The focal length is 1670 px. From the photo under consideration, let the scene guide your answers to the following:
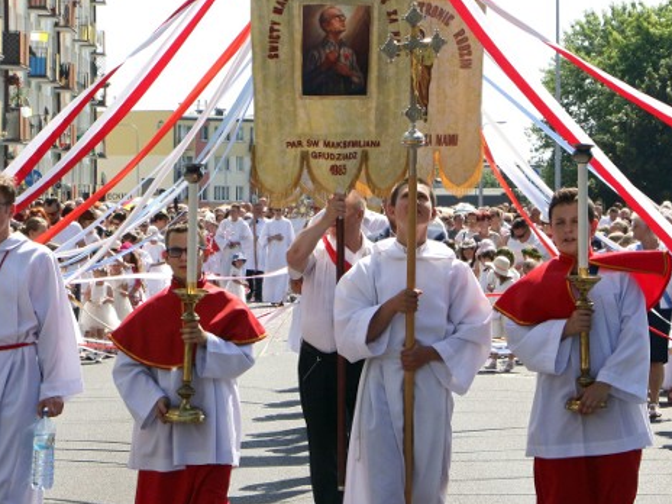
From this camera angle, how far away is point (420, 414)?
7.96 m

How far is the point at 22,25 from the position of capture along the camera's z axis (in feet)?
228

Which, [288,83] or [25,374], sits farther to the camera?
[288,83]

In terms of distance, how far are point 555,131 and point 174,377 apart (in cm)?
313

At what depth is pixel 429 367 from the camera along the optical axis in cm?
797

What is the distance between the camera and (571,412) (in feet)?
25.3

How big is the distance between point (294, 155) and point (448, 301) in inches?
126

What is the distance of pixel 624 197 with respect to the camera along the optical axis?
886 cm

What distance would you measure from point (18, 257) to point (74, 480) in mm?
4148

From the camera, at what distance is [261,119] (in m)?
11.1

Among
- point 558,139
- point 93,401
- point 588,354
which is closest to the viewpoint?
point 588,354

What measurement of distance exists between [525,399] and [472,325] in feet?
31.3

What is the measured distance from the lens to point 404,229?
8.14m

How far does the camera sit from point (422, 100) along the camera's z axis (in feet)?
31.5

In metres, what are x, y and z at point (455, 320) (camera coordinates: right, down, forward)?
(0.58, 0.33, 8.05)

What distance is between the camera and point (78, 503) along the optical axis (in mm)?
11044

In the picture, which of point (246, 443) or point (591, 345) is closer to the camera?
point (591, 345)

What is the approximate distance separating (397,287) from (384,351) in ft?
1.06

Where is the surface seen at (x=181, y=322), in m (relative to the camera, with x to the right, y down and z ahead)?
(-0.72, 0.33, 7.86)

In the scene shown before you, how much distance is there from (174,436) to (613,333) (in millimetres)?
2107

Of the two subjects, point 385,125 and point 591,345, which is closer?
point 591,345

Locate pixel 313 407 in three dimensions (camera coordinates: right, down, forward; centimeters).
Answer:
(-13, 93, 1003)

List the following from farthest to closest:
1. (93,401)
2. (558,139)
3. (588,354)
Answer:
(93,401), (558,139), (588,354)
